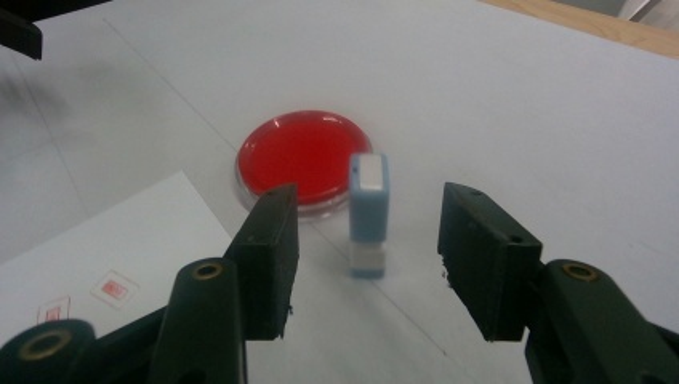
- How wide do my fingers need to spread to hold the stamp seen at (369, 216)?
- Around 1.4 cm.
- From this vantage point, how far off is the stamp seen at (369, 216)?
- Around 13.4 cm.
